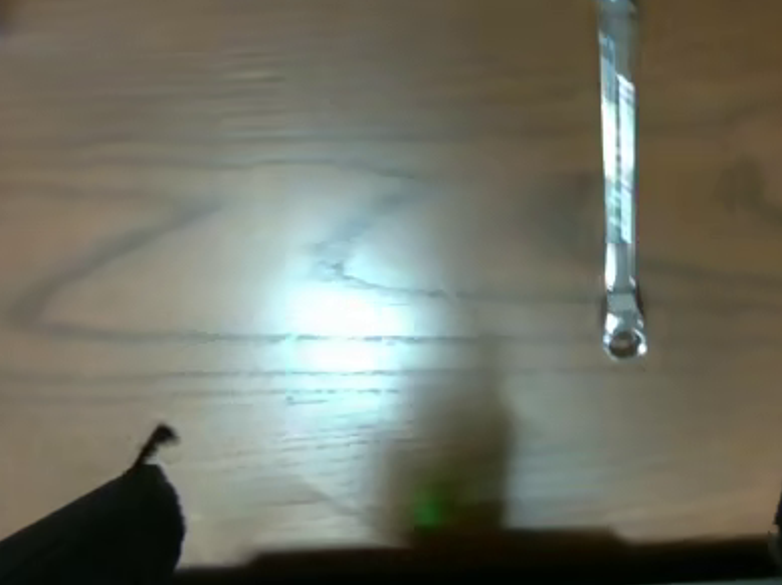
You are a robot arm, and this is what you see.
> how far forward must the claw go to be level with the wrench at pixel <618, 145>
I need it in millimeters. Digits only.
176
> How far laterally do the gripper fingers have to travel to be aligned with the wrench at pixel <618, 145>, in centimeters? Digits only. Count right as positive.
+5.4
